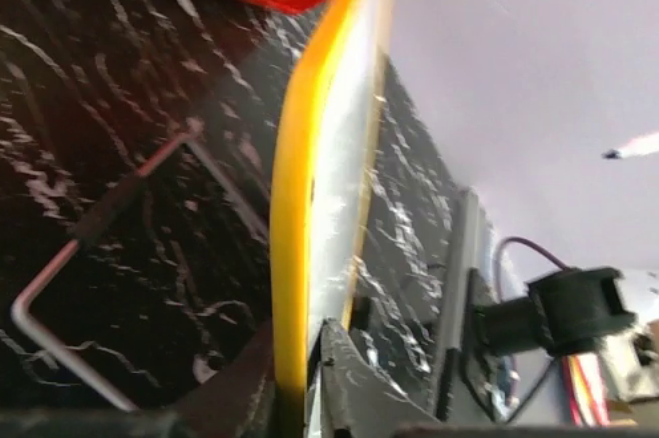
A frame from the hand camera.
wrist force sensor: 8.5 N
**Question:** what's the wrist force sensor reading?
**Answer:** The wrist force sensor reads 8.5 N.

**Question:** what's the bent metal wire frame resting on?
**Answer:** the dark marbled surface

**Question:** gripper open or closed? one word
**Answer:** closed

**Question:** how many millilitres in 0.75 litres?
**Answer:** 0.75 litres is 750 millilitres.

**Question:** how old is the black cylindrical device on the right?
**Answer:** can't tell from a photo

